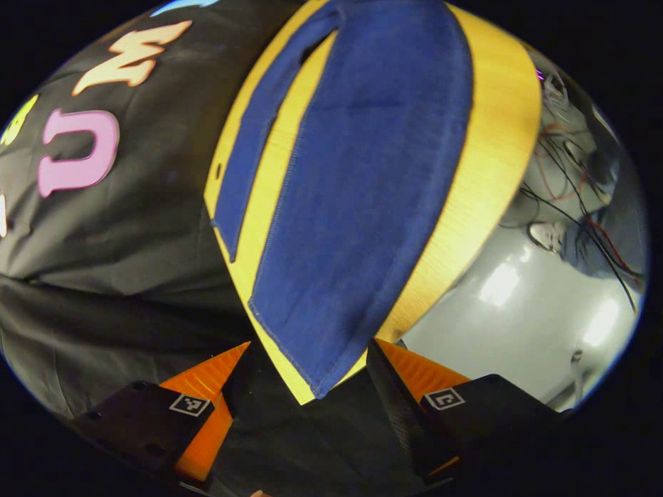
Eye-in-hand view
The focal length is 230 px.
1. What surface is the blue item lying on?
It is lying on a yellow board with a wood-grain look.
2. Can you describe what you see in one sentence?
My two orange-tipped gripper fingers are pointed toward a dark blue piece of fabric lying on a yellow wood-grain board, with black material and colorful letters on the left and a shiny floor with cables on the right.
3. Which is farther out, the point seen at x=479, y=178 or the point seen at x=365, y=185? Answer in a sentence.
Seen from the camera, of the point seen at x=479, y=178 and the point seen at x=365, y=185 the further one is the point seen at x=365, y=185.
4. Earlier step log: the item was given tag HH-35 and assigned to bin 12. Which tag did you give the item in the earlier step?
The item was given tag HH-35.
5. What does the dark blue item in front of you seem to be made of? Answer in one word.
Fabric
